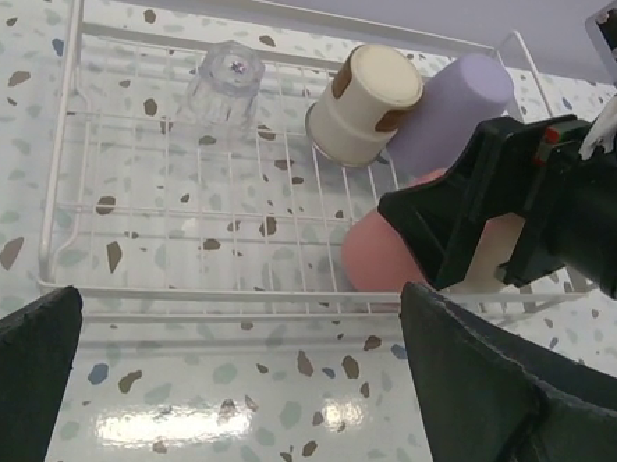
The lateral move that lines the hand up with the lavender tumbler at 472,89 is 6.7 in to the right.
Lining my fingers up with the rack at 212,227 takes a sideways move of 1.6 in to the left.
Measured along the approach axis, the fingertips are short of the rack by 8.5 in.
The lateral move that lines the hand up with the beige cup at 376,88 is 3.6 in to the right.
